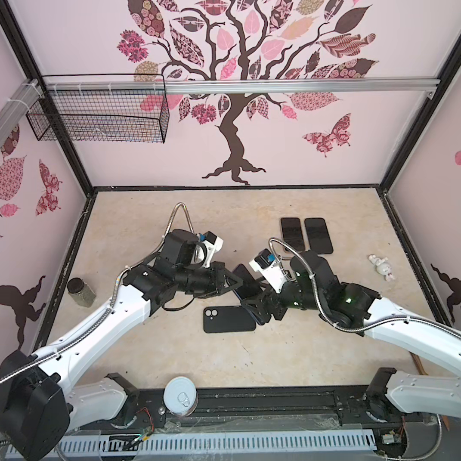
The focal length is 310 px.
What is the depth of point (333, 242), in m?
1.067
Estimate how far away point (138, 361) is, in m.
0.834
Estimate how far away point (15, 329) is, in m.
0.845
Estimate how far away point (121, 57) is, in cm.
88.4
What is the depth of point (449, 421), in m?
0.740
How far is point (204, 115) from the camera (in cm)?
104.8
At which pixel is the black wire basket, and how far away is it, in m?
(72, 107), 0.967 m
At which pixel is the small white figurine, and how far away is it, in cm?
(383, 267), 97.9 cm
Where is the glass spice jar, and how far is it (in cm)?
(79, 291), 86.3 cm
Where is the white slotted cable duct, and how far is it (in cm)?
(360, 440), 71.9 cm
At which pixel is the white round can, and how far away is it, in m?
(180, 397), 0.720 m
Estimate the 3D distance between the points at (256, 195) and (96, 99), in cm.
65.0
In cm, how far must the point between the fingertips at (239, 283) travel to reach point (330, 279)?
23.1
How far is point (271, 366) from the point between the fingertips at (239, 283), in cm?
26.3
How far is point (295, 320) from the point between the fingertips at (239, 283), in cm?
26.7
